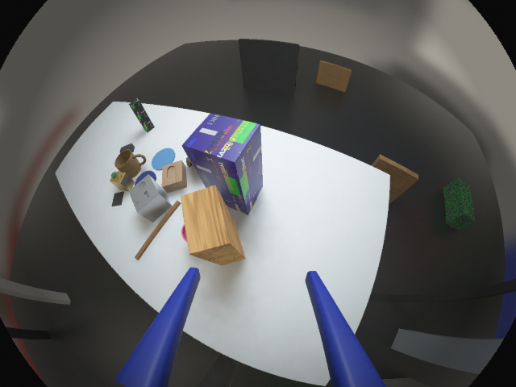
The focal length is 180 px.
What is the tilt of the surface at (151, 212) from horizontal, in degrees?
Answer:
~90 degrees
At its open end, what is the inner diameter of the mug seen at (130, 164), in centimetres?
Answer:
~7 cm
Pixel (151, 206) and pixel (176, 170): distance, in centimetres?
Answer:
~13 cm
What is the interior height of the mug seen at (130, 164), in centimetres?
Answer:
~7 cm
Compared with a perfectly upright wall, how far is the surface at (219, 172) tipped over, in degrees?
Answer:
~0 degrees
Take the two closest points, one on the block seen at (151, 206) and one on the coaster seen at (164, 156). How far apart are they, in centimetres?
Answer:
~7 cm
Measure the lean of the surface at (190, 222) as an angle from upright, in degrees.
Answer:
~90 degrees
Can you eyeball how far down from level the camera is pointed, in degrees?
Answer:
~63 degrees
